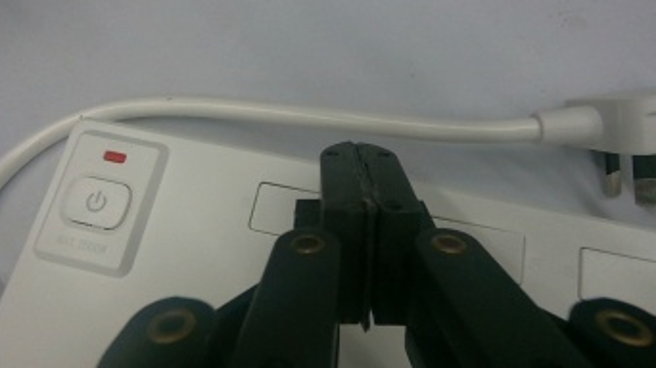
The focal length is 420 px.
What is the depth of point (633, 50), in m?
0.15
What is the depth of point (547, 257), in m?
0.11
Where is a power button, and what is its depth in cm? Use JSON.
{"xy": [96, 200], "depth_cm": 11.7}
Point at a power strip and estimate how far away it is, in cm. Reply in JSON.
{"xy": [164, 215], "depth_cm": 11.7}
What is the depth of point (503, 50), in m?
0.15
